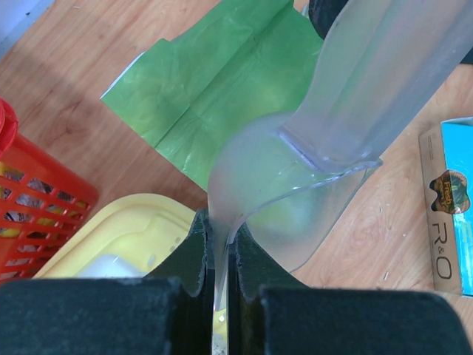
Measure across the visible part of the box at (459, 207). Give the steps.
Physical span ~ 18.7 cm
Endpoints: (449, 120), (469, 295)
Span in the image = sqrt((469 - 449)**2 + (295 - 120)**2) = 176 px
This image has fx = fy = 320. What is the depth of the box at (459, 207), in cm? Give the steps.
Distance from the camera = focal length * physical span / span in the image = 320 * 18.7 / 176 = 34.0 cm
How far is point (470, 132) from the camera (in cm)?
35.2
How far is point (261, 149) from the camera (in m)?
0.10
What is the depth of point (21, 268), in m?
0.31
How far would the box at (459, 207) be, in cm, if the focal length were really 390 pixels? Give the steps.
Distance from the camera = focal length * physical span / span in the image = 390 * 18.7 / 176 = 41.4 cm
